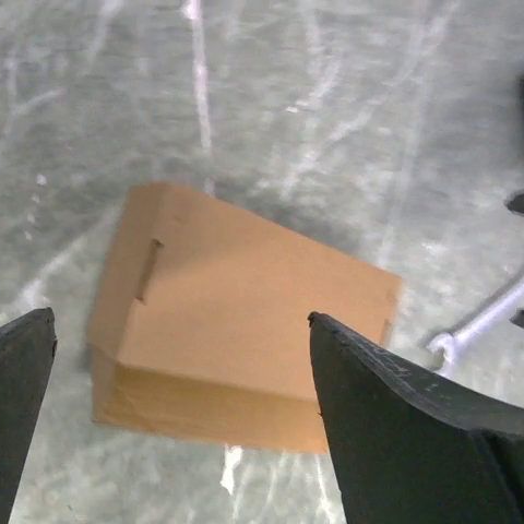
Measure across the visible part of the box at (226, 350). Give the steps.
True span ~ 12.8 cm
Endpoints: (195, 439), (273, 222)
Span in the image = sqrt((273 - 195)**2 + (439 - 222)**2) = 231 px
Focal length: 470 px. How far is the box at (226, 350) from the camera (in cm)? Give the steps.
Depth = focal length * true span / span in the image = 470 * 12.8 / 231 = 26.0 cm
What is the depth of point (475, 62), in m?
0.410
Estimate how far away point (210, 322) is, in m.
0.242
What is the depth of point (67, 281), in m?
0.256
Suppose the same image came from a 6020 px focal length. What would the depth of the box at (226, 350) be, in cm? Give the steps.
Depth = focal length * true span / span in the image = 6020 * 12.8 / 231 = 333.6 cm
